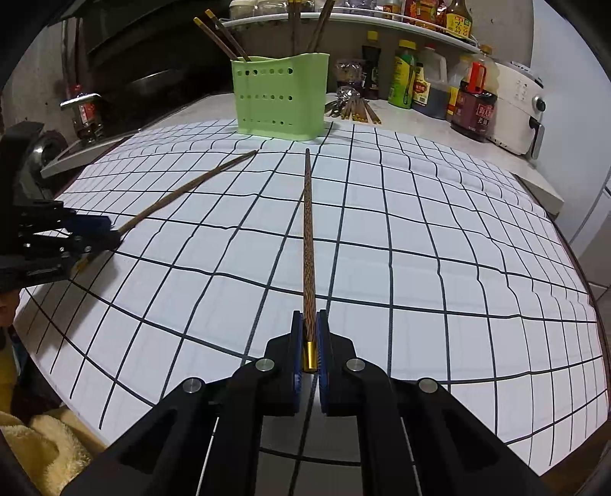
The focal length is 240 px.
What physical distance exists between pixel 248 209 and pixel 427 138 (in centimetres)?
40.2

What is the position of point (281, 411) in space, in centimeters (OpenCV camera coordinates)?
(-0.8, 4.6, 6.2)

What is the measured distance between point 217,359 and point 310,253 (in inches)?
3.70

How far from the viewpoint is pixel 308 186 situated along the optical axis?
226mm

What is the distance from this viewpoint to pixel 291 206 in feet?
0.67

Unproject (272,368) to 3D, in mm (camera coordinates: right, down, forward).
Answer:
(-12, 36, 73)

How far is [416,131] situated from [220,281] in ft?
1.59

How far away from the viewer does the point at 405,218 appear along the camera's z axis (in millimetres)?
199

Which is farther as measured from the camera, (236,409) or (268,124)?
(268,124)

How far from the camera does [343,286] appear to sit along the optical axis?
15.0cm

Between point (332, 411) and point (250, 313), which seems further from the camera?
point (250, 313)

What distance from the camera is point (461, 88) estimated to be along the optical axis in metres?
0.40

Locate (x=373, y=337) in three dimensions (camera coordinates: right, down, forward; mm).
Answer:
(38, 44, 128)

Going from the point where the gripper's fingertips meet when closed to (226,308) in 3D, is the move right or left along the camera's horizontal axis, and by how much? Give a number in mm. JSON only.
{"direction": "left", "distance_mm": 51}

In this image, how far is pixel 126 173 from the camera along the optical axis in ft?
0.88

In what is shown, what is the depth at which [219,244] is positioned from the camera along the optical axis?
172 millimetres

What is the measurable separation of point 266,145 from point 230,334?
25.5cm

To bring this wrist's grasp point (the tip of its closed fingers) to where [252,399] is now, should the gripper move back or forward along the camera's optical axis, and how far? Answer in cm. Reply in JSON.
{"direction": "back", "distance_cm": 7.0}

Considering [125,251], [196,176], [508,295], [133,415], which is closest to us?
[133,415]

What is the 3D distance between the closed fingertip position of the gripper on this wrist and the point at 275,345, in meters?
0.04

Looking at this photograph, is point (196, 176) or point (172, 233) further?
point (196, 176)

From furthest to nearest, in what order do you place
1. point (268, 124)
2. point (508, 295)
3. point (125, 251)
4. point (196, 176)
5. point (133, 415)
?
point (268, 124) → point (196, 176) → point (125, 251) → point (508, 295) → point (133, 415)

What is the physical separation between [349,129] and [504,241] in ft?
1.00

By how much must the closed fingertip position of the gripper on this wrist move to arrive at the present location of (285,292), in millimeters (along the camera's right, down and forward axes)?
(-15, -17, 17)

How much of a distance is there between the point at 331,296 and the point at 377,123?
416mm

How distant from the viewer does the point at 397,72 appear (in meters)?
0.51

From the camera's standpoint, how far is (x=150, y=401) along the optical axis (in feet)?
0.31
